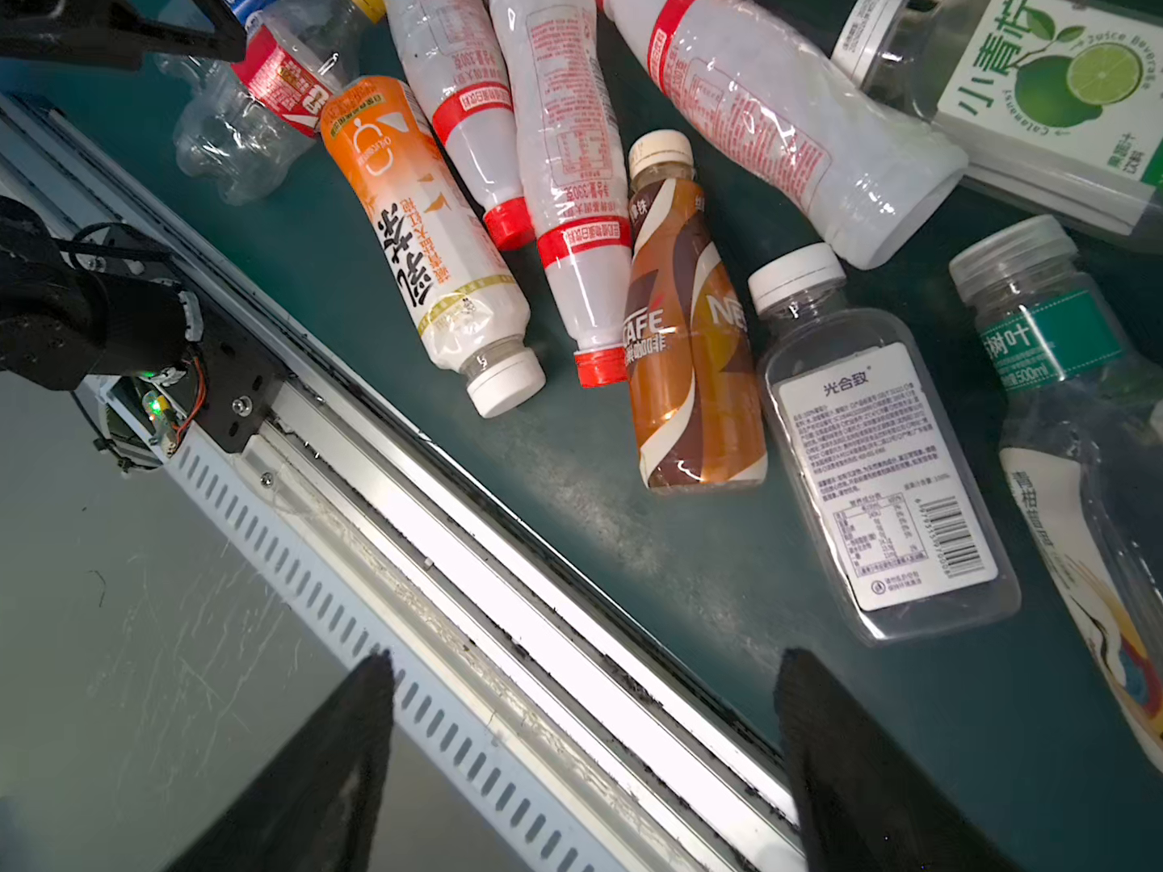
When the wrist drifts left in the image from above the brown-and-orange plastic coffee bottle @ (687, 337), is it going away from or toward the lime bottle @ (1129, 121)? Answer: Away from
Treated as a south-up map, would the brown-and-orange plastic coffee bottle @ (687, 337) lie to the south of the lime bottle @ (1129, 121)? Answer: No
Dragging the mouse pointer from the brown-and-orange plastic coffee bottle @ (687, 337) to the lime bottle @ (1129, 121) in this image, which way would it move, right or left? Answer: Right
